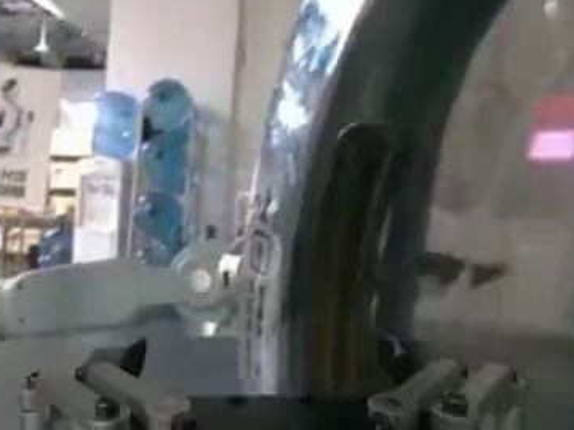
<question>Estimate the distance between the camera and pixel 130,99. Tell me briefly.</question>
<answer>Pixel 130,99 lies at roughly 8.4 feet from the camera.</answer>
<question>depth from camera for pixel 162,15
Tell me briefly.</question>
<answer>Along the camera's viewing axis, pixel 162,15 is 8.6 feet out.</answer>
<question>Estimate the distance between the camera and pixel 170,39. Use a full sentence.</question>
<answer>The estimated depth of pixel 170,39 from the camera is 8.6 feet.</answer>
